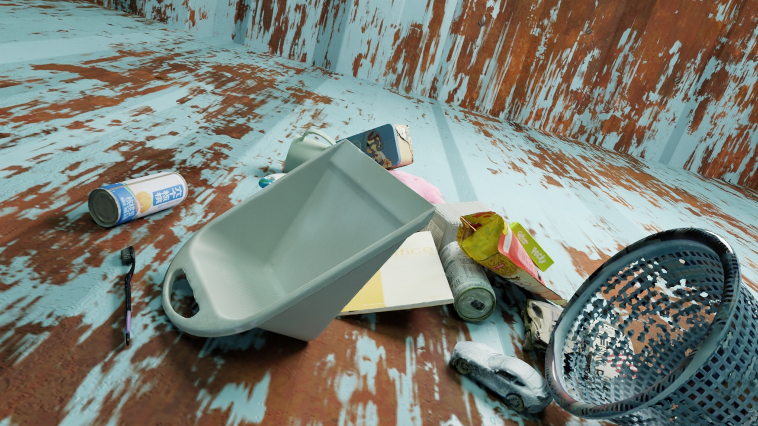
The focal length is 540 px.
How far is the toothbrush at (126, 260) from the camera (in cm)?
58.7
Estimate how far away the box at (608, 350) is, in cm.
70.3
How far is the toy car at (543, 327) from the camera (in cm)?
74.3
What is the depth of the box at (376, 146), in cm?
112.4
